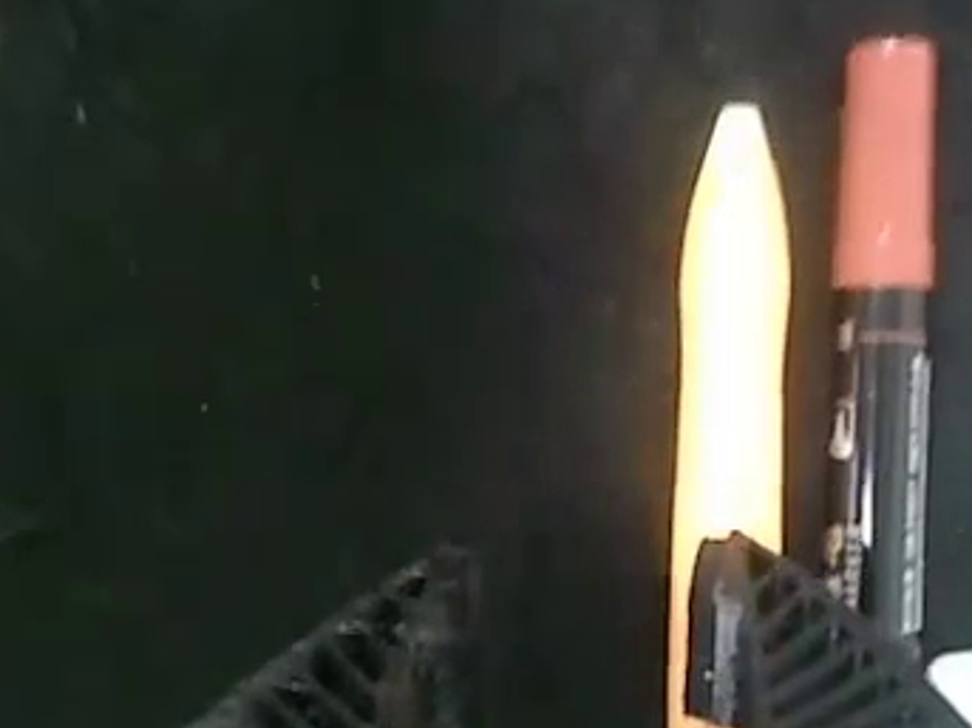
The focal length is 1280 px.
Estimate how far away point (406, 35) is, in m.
0.138
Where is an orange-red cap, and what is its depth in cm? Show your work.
Location: (888, 106)
Opposite edges: (884, 38), (884, 284)
Span in the image = 284 - 38 = 246 px
Real span ≈ 2.6 cm
Distance from the camera = focal length × real span / span in the image = 1280 × 2.6 / 246 = 13.5 cm
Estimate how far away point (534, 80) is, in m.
0.139
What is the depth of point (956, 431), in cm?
14.3
